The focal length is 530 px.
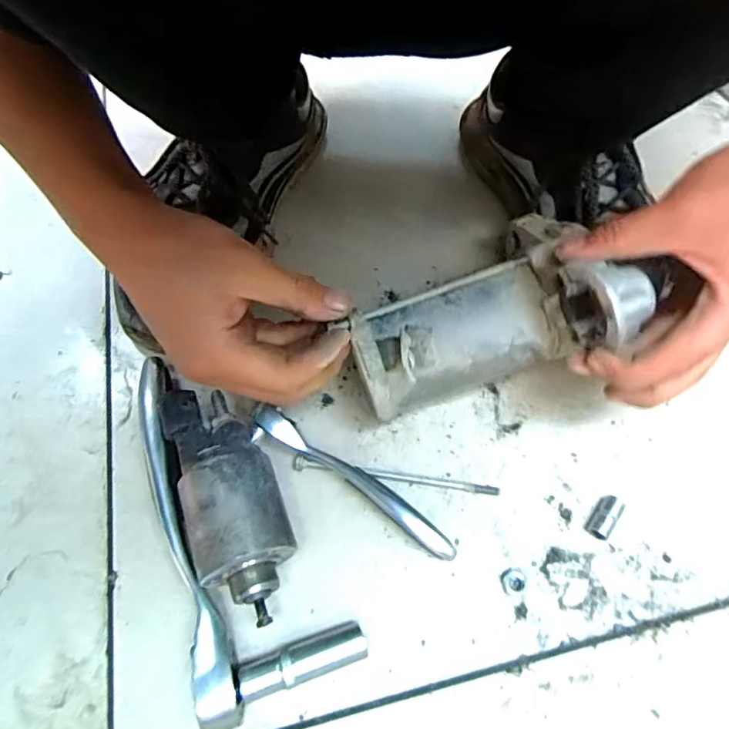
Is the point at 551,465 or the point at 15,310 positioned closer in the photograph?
the point at 551,465

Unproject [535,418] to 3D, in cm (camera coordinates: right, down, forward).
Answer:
(11.3, 3.5, 34.8)

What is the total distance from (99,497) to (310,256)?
0.750ft

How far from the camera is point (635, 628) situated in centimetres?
28.8

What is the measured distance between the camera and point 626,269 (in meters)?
0.258

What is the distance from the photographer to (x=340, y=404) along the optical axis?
0.353 m

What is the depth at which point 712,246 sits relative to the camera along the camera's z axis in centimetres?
24.0

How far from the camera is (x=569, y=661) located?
28.1 centimetres

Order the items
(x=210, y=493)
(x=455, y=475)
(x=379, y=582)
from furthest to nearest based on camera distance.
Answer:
(x=455, y=475), (x=379, y=582), (x=210, y=493)

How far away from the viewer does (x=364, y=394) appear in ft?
1.172

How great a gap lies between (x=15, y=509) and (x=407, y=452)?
239 mm

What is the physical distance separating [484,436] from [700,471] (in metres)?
0.136

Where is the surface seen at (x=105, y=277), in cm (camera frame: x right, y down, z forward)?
(-19.8, -6.6, 40.4)

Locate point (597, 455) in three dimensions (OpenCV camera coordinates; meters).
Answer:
(0.149, 0.058, 0.336)

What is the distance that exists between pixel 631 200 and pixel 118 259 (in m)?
0.324

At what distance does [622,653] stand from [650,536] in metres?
0.068

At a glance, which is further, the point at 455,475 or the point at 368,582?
the point at 455,475

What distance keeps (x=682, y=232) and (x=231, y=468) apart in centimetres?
25.1

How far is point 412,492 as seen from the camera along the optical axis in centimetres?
32.3

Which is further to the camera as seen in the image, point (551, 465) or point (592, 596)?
point (551, 465)

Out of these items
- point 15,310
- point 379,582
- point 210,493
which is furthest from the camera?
point 15,310

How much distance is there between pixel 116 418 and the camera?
1.142 ft

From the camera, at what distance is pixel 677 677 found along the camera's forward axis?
0.904 feet
